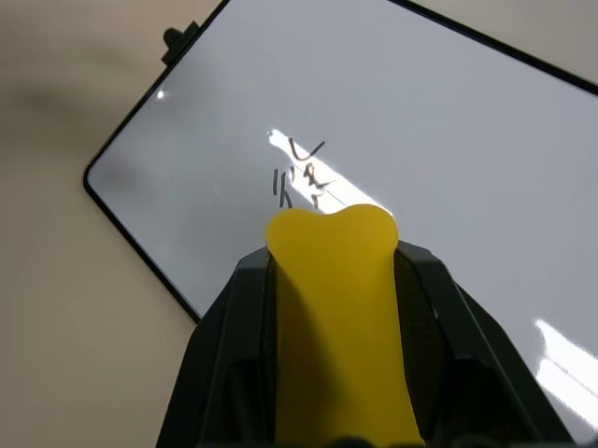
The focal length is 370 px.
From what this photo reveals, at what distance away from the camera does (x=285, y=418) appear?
80 millimetres

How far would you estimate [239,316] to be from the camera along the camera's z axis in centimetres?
6.7

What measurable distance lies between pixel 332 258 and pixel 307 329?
1.8cm

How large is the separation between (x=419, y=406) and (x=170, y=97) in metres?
0.228

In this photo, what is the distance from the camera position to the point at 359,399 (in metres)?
0.079

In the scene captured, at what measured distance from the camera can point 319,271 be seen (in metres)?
0.089

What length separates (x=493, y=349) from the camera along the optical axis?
6.2 cm

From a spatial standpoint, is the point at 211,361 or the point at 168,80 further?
the point at 168,80

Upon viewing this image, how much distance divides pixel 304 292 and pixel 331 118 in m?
0.137

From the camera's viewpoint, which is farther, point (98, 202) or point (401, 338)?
point (98, 202)

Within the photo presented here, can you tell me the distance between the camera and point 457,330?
0.063 m

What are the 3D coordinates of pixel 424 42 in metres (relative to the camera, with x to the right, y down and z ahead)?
(0.069, -0.097, 0.195)

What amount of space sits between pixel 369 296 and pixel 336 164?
11.8 centimetres

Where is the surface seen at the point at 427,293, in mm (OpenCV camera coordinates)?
(26, 13, 71)

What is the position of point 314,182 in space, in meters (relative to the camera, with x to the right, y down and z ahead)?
(0.010, -0.022, 0.195)

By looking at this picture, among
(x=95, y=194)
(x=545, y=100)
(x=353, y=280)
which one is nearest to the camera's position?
(x=353, y=280)

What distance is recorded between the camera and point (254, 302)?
7.1 cm

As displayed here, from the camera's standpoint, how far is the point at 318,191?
0.193 meters

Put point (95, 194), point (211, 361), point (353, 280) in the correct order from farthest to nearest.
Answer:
1. point (95, 194)
2. point (353, 280)
3. point (211, 361)

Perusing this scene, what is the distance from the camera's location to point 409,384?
0.254 feet

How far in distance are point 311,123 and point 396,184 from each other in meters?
0.059

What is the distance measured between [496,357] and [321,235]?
4.6 cm
